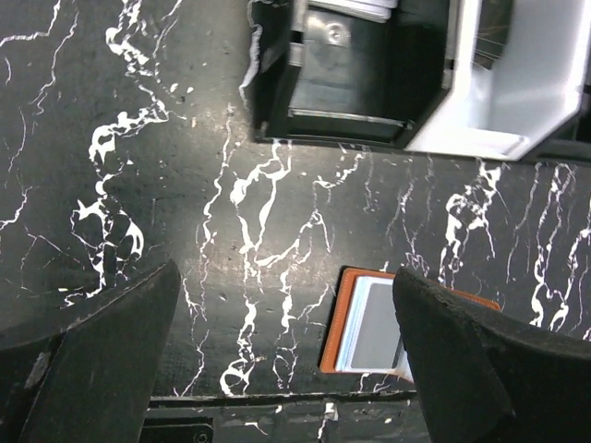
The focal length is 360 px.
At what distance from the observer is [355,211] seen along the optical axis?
0.33 metres

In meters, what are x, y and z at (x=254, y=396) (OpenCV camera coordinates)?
(-0.032, 0.160, 0.335)

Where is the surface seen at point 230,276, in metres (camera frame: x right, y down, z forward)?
(-0.050, 0.044, 0.307)

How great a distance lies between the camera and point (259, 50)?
284 mm

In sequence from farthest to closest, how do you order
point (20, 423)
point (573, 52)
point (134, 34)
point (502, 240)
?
point (502, 240) > point (573, 52) > point (134, 34) > point (20, 423)

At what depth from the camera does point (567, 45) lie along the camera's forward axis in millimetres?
284

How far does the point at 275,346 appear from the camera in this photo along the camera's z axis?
0.33 metres

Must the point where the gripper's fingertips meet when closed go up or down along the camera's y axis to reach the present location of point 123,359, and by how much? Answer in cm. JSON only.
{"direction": "down", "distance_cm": 1.9}

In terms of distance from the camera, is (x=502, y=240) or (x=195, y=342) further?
(x=502, y=240)

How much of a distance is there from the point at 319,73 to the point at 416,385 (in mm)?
251

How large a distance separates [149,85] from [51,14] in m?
0.07

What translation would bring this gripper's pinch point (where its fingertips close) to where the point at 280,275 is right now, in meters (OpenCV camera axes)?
(-0.006, 0.026, 0.171)

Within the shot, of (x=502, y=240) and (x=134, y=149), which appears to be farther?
(x=502, y=240)

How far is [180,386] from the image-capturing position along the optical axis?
1.022 ft

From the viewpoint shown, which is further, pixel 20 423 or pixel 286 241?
pixel 286 241

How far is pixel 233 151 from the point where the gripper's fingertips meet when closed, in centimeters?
16.6

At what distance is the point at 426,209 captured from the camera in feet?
1.16

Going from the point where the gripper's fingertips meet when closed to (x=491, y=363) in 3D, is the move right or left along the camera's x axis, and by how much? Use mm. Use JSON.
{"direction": "right", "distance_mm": 45}

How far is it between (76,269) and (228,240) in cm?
11.7

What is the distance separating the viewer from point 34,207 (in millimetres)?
257

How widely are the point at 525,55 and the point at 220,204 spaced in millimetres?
297

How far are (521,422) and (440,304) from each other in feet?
0.12

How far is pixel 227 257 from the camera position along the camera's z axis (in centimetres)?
30.4

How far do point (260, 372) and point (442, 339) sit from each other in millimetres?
263

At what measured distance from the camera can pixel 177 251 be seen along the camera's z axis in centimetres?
29.2

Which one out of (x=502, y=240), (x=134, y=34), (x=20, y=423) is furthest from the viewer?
(x=502, y=240)

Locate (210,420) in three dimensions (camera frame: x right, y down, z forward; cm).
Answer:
(-7.2, 17.8, 32.6)
